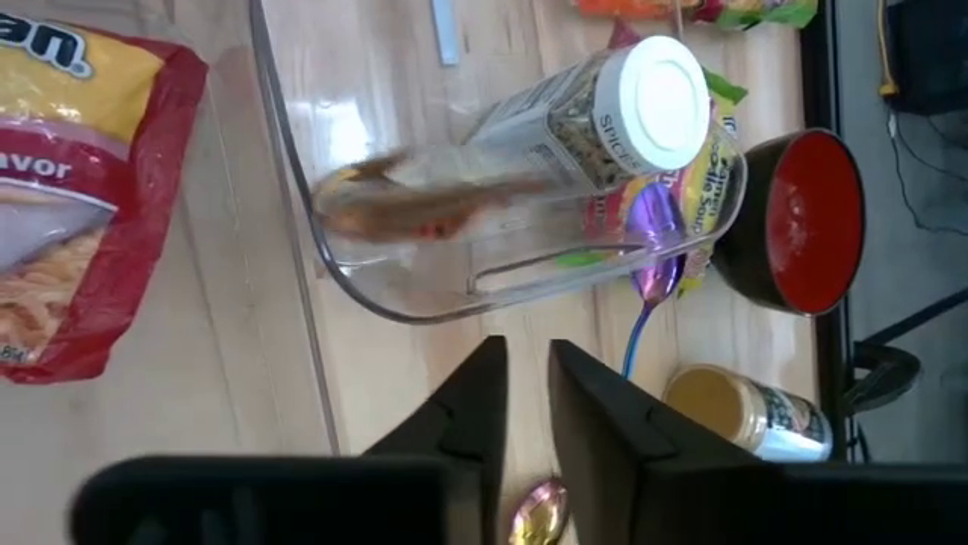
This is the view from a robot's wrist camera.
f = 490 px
To focus on the ramen noodle soup packet at pixel (102, 90) instead of the jar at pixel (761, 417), should a photographer set the lens nearer or farther?
nearer
Swiping on a touchscreen showing this image from the ramen noodle soup packet at pixel (102, 90) straight over to the jar, would the swipe go right or left?
right
If a robot sorting these two by position mixed up its rule and ordered them left-to-right instead of right-to-left, which comes first, the jar or the ramen noodle soup packet at pixel (102, 90)?
the ramen noodle soup packet
Would an on-camera flash light the ramen noodle soup packet at pixel (102, 90) more strongly than the jar?
yes
